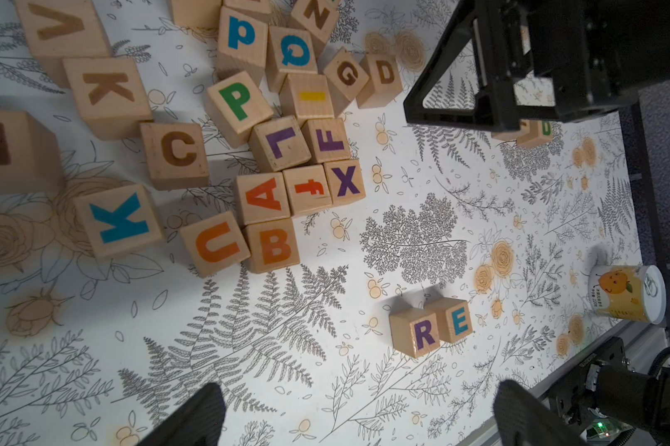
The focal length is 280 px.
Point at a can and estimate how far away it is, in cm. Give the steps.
Pixel: (628, 297)
Opposite edges: (626, 319), (627, 266)
Apparent size = √((627 - 626)² + (319 - 266)²) = 53 px
Real size ≈ 7.0 cm
Distance from the camera = focal length × real size / apparent size = 280 × 7.0 / 53 = 37.0 cm
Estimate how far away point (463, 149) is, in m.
0.32
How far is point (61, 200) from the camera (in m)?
0.16
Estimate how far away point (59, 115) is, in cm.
15.9
